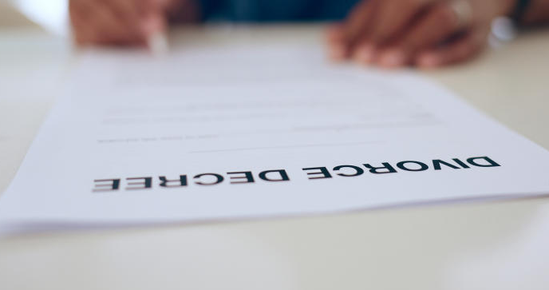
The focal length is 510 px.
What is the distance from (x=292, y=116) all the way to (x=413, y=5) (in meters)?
0.29

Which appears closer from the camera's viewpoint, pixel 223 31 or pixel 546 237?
pixel 546 237

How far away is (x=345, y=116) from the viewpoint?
0.37 metres

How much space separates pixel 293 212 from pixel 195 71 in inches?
14.0

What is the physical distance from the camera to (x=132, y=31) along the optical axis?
69 cm

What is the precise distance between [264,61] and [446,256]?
45 centimetres

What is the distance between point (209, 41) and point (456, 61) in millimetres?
376

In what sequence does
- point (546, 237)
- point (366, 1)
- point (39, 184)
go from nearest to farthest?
1. point (546, 237)
2. point (39, 184)
3. point (366, 1)

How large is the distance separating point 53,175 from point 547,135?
0.30 metres

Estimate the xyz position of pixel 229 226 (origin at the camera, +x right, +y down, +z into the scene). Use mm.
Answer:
(-20, 35, 226)

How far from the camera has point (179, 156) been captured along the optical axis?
291 millimetres

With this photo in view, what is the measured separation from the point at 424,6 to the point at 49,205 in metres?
0.49

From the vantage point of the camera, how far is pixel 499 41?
0.70 meters

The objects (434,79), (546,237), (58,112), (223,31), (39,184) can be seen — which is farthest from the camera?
(223,31)

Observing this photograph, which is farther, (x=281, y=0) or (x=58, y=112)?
(x=281, y=0)

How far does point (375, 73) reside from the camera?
537 millimetres

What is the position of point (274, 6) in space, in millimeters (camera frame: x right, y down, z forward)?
(-1, -272, 999)

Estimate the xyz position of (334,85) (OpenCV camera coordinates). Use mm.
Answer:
(57, -56, 476)

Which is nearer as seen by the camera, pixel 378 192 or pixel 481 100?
pixel 378 192

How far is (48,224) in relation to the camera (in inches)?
8.8

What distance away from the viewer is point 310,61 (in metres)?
0.61

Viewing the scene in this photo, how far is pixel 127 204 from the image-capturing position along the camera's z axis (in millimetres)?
237

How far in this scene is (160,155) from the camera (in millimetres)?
293
